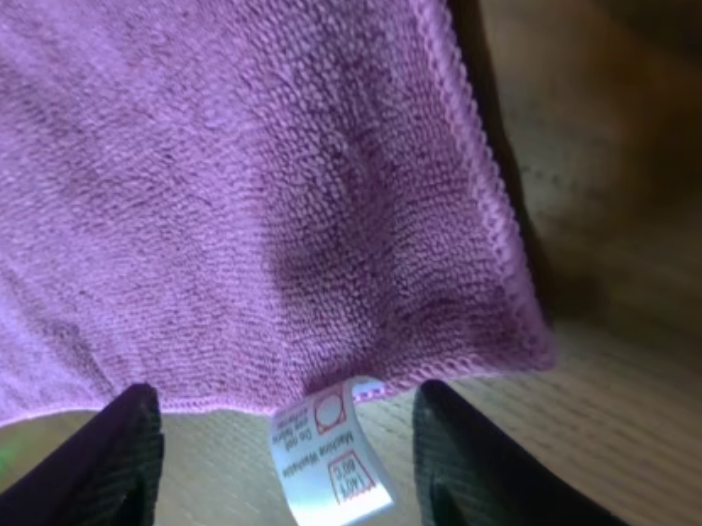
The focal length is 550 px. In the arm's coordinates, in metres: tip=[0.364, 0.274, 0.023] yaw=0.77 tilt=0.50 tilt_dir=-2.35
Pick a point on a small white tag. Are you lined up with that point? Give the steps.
Small white tag: pixel (332, 476)
Spot straight below the gripper: (297, 399)
Gap right in the image ≈ 0.011 m
Gap up in the image ≈ -0.006 m
Image right, in the arm's axes = (cos(yaw), sin(yaw)) = (cos(0.77), sin(0.77)) = (0.718, 0.696)
Image up, in the arm's axes = (-sin(yaw), cos(yaw)) = (-0.696, 0.718)
Move = gap right × image right + gap up × image up = 0.011 × (0.718, 0.696) + (-0.006) × (-0.696, 0.718) = (0.012, 0.003) m
Goal = tip + move = (0.364, 0.274) + (0.012, 0.003) = (0.376, 0.277) m
Distance to move = √(0.012² + 0.003²) = 0.012 m
Lined up (within 0.02 m)? 0.012 < 0.02, so yes
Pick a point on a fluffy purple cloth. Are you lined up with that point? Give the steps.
Fluffy purple cloth: pixel (114, 141)
Spot straight below the gripper: (297, 399)
Gap right in the image ≈ -0.061 m
Gap up in the image ≈ 0.034 m
Image right, in the arm's axes = (cos(yaw), sin(yaw)) = (cos(0.77), sin(0.77)) = (0.718, 0.696)
Image up, in the arm's axes = (-sin(yaw), cos(yaw)) = (-0.696, 0.718)
Move = gap right × image right + gap up × image up = -0.061 × (0.718, 0.696) + 0.034 × (-0.696, 0.718) = (-0.067, -0.018) m
Goal = tip + move = (0.364, 0.274) + (-0.067, -0.018) = (0.297, 0.256) m
Distance to move = √((-0.067)² + (-0.018)²) = 0.069 m
Lined up (within 0.02 m)? 0.069 ≥ 0.02, so no
